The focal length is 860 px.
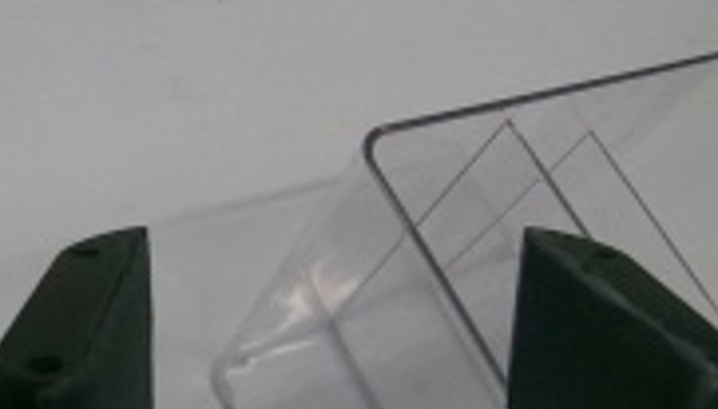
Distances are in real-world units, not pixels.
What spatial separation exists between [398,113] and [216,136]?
7.4 cm

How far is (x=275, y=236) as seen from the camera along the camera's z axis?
265mm

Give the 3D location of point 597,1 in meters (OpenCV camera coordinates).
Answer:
(0.108, -0.092, 0.419)

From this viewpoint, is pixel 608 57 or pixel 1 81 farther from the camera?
pixel 608 57

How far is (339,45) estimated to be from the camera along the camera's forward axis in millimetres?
323

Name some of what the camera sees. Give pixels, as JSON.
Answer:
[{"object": "box", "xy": [628, 172]}]

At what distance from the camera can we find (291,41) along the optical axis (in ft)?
1.029

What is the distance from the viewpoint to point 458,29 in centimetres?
36.1

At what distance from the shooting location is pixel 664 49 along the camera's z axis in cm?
42.4

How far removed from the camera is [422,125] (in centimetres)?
17.0

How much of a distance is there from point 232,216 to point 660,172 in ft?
0.399

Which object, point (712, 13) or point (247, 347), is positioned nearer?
point (247, 347)

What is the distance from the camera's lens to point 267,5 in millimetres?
319

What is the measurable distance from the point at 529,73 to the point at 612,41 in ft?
0.209

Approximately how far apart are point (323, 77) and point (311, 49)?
1.2cm

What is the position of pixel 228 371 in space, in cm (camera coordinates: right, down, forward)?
(-3.6, 4.6, 23.1)

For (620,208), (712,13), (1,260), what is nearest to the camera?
(1,260)

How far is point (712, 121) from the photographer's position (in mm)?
237
